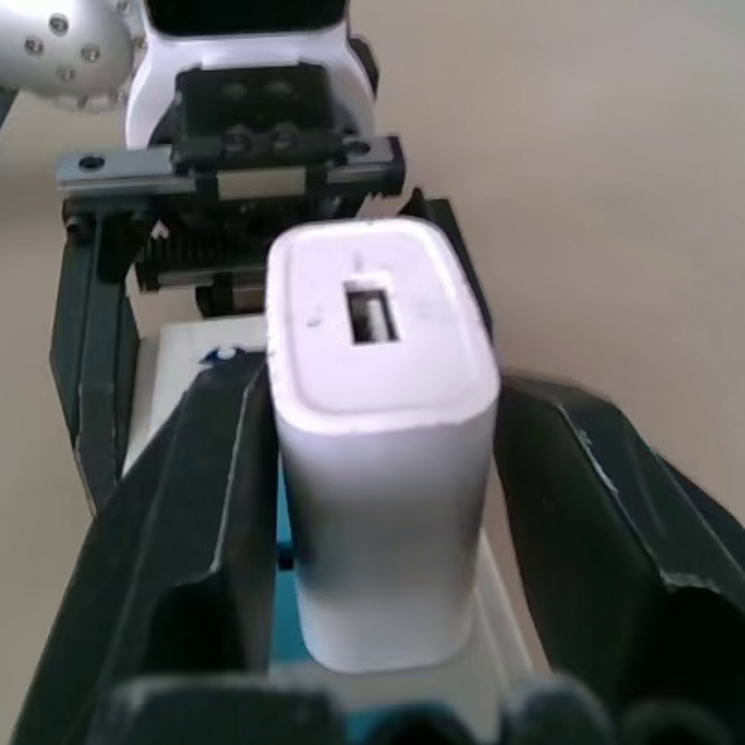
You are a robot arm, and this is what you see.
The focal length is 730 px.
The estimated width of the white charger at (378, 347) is 2.3 centimeters.
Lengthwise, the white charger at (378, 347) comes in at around 6.0 centimeters.
